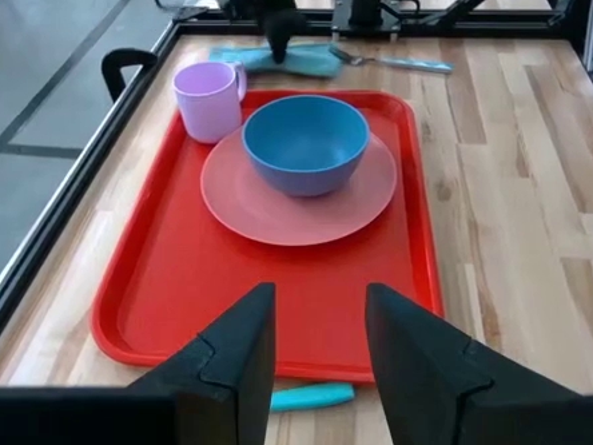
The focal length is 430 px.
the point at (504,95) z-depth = 68.0 centimetres
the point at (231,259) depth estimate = 49.1 centimetres
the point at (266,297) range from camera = 9.4 centimetres
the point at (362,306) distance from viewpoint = 44.6 centimetres
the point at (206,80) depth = 61.0 centimetres
